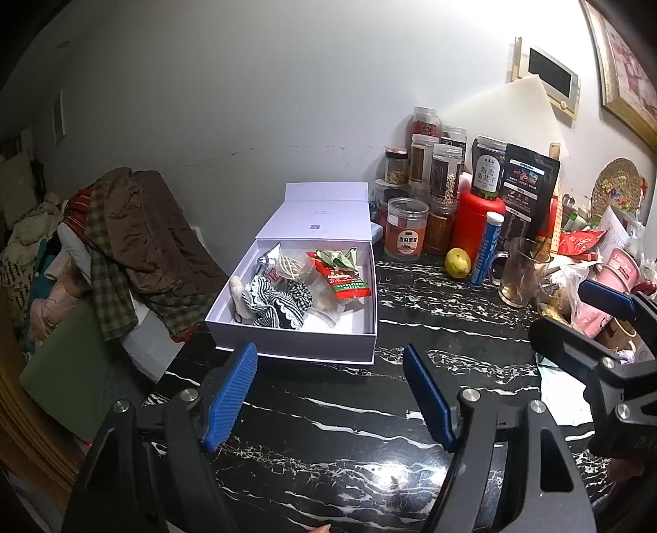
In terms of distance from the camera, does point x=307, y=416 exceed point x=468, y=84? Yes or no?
no

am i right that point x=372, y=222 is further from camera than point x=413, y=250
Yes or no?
yes

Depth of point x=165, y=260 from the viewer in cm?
73.2 centimeters

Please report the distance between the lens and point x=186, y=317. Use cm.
73.3 centimeters

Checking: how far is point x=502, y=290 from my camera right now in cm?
38.7 centimeters

